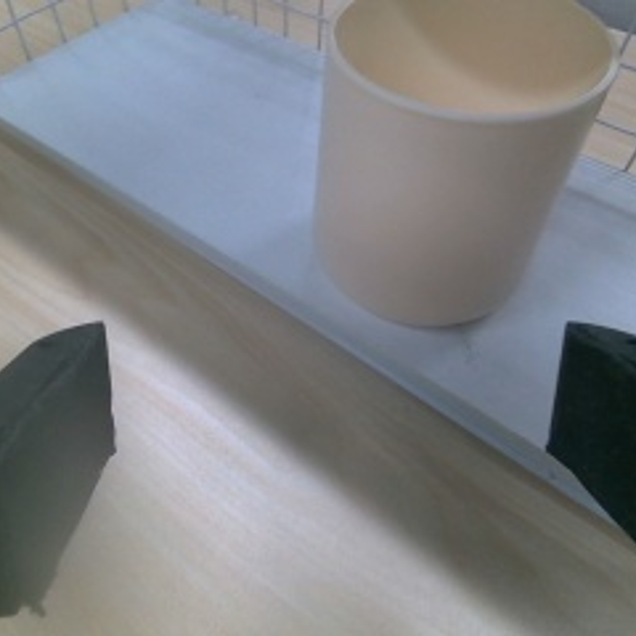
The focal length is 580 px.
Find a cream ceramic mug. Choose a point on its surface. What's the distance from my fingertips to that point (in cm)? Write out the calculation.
Where the fingertips would meet: pixel (325, 351), depth ≈ 11.2 cm
Cream ceramic mug: pixel (465, 80), depth ≈ 20.8 cm
Forward = object depth - fingertip depth = 20.8 - 11.2 = 9.6 cm
Right of the fingertips ≈ 5.8 cm
Down from the fingertips ≈ -9.2 cm
Distance = √(forward² + right² + down²) = √(9.6² + 5.8² + (-9.2)²) = 14.5 cm
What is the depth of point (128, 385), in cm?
22.1
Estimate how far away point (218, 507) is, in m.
0.19
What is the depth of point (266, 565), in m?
0.18
